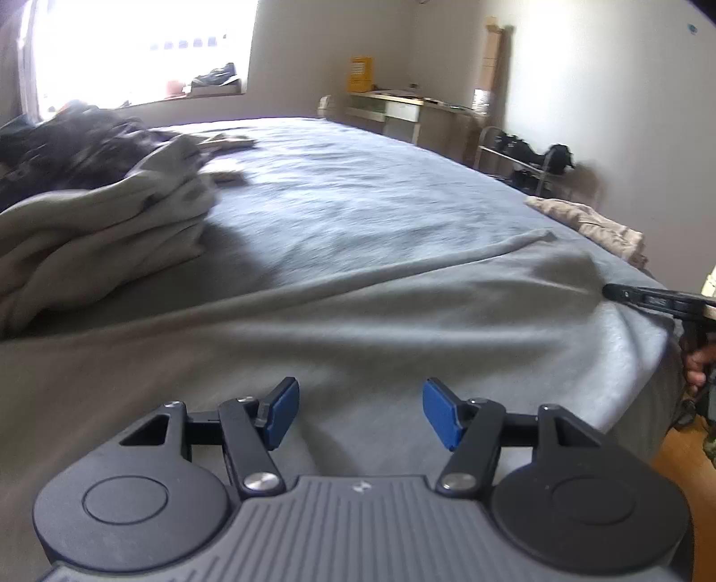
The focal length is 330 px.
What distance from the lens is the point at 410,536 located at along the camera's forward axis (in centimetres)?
4.8

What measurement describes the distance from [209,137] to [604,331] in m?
0.921

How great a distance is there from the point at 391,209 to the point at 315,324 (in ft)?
0.892

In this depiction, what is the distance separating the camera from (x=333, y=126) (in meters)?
1.261

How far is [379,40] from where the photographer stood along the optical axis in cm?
196.2

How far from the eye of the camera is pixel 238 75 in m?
1.891

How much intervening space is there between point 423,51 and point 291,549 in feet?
9.285

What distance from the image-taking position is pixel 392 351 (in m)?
0.208

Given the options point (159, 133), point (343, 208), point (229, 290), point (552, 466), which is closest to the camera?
point (552, 466)

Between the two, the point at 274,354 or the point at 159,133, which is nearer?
the point at 274,354

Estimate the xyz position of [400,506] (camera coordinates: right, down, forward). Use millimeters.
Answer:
(8, 39, 56)

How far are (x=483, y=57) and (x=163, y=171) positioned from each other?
85.61 inches

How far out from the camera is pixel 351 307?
23.8 cm

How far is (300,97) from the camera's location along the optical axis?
6.631 feet

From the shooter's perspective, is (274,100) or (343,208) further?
(274,100)

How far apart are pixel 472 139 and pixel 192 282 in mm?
2035

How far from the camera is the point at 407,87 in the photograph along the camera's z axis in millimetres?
2193

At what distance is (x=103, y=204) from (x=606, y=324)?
45.9 centimetres

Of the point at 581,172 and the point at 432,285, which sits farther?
the point at 581,172

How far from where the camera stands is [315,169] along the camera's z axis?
1.967 ft

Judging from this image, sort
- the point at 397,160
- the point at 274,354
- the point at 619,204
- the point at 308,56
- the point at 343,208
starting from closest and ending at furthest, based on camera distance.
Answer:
the point at 274,354
the point at 343,208
the point at 397,160
the point at 619,204
the point at 308,56

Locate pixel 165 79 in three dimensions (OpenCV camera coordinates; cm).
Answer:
(-153.5, -177.6, 184.0)

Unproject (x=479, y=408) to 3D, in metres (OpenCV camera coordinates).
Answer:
(0.036, 0.032, 0.094)
